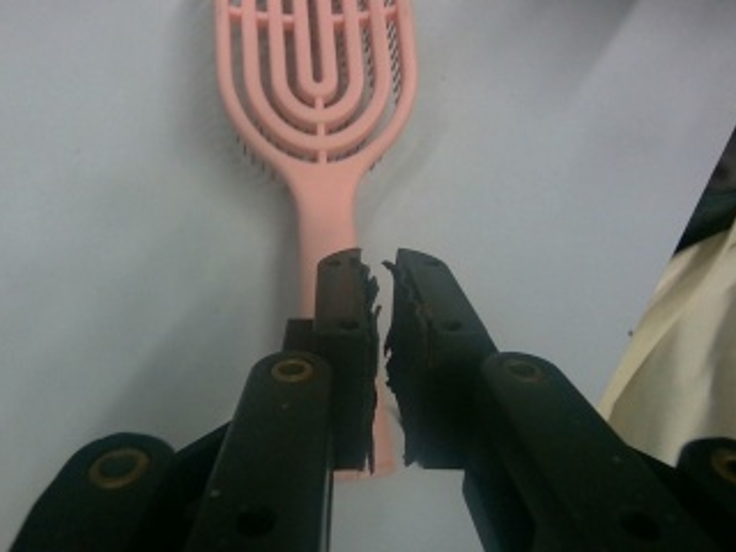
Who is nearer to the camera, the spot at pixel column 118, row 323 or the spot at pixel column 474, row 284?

The spot at pixel column 118, row 323

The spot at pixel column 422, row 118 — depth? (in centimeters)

About 22.2 cm

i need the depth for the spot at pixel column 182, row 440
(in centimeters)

About 17.4 cm

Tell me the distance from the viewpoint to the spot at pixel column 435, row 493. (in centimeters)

About 18.9 cm

